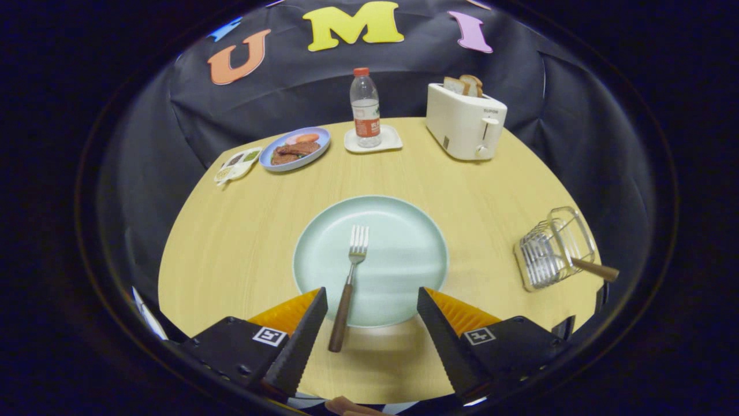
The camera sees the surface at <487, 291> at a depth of 197 mm.
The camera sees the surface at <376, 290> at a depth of 216 mm.
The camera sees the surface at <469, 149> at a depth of 343 mm.
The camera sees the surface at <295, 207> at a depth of 331 mm.
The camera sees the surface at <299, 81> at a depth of 475 mm.
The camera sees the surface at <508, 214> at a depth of 277 mm.
